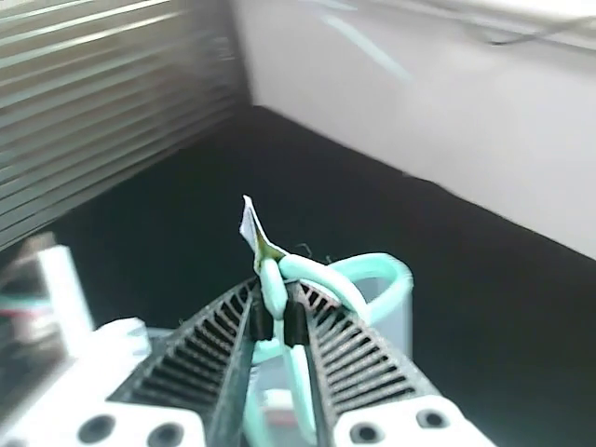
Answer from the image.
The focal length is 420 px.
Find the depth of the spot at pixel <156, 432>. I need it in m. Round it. roughly 0.07 m
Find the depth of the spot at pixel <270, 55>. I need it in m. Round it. roughly 0.76 m
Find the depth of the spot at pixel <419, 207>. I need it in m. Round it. roughly 0.62 m
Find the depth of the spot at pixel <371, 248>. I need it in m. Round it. roughly 0.57 m
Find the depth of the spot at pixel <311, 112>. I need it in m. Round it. roughly 0.77 m
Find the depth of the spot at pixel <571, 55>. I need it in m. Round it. roughly 0.41 m
